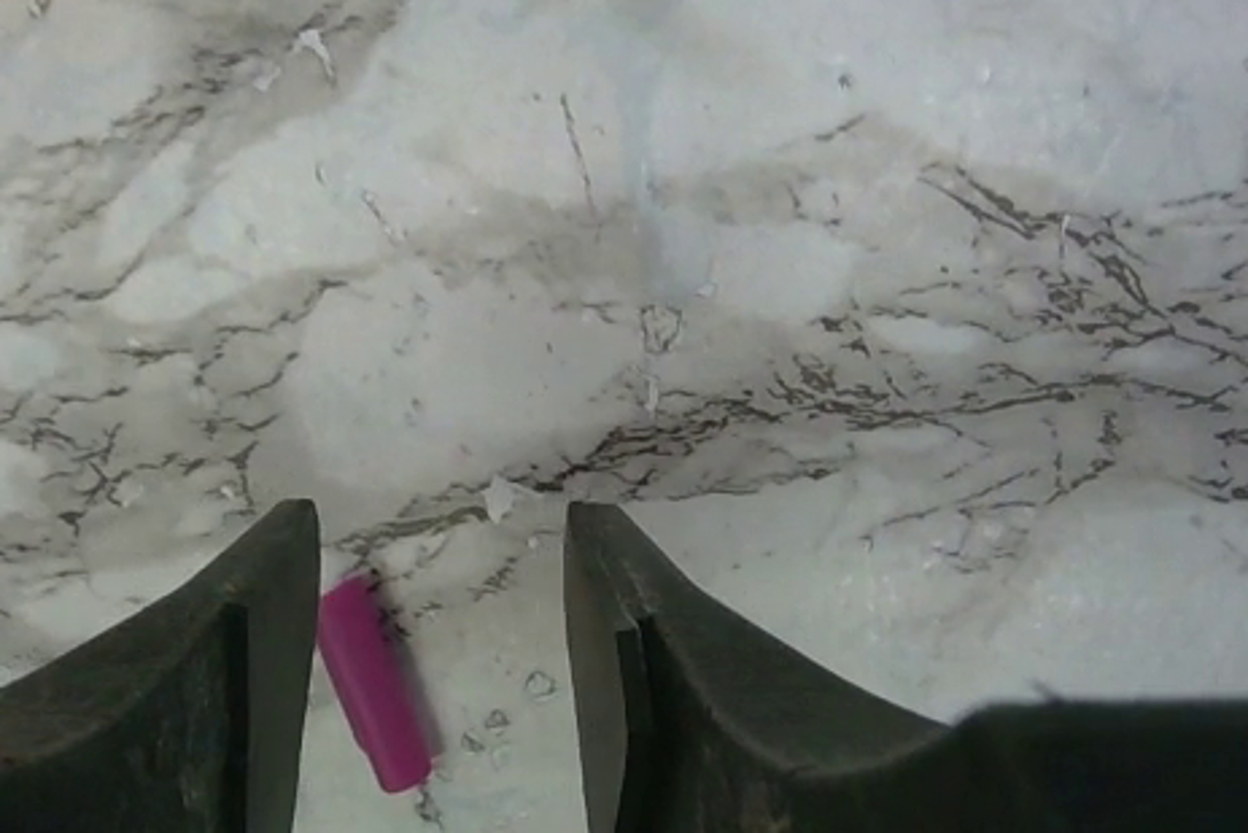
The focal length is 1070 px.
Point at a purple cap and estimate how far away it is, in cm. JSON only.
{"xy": [357, 653], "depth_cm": 20.0}
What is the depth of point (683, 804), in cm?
6.4
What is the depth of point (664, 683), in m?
0.084
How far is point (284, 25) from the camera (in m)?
0.195
